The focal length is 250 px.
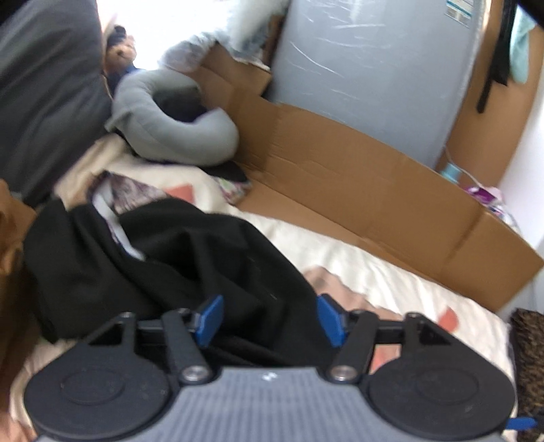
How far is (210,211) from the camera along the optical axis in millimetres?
419

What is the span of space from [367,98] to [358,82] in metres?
0.041

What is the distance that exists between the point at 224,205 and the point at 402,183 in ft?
1.215

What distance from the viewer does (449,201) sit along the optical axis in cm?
42.1

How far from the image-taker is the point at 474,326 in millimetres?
380

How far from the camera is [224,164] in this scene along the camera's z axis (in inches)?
20.88

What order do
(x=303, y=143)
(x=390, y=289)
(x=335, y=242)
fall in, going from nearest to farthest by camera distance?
(x=390, y=289)
(x=335, y=242)
(x=303, y=143)

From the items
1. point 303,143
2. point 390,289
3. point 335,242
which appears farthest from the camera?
point 303,143

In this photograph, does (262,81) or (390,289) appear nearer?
(390,289)

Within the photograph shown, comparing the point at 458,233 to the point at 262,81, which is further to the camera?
the point at 262,81

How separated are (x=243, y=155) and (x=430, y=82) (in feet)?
1.617

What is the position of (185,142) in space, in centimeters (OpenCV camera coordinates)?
(-15.1, -17.7, 41.4)

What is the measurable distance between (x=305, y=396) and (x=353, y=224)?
1.837 feet

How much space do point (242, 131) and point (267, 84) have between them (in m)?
0.134

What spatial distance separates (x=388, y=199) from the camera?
0.500 metres

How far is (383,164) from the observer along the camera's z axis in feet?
1.558

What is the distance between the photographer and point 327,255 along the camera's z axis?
44.4cm

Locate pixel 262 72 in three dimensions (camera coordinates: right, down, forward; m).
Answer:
(-0.012, -0.385, 0.484)

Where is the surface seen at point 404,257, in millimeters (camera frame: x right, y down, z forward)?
(319, 42, 527)

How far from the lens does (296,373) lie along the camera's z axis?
0.059 m

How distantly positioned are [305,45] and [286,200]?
1.275 feet

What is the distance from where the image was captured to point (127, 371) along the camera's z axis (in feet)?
0.176

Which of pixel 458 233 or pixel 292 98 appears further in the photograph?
pixel 292 98
